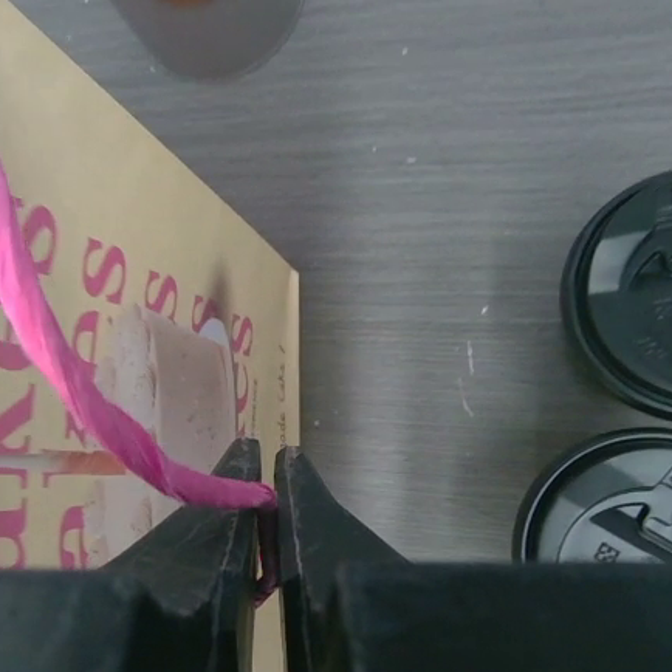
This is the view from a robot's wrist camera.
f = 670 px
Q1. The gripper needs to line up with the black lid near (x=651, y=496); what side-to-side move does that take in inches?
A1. 4.9 in to the right.

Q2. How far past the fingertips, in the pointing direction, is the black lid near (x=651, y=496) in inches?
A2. About 1.1 in.

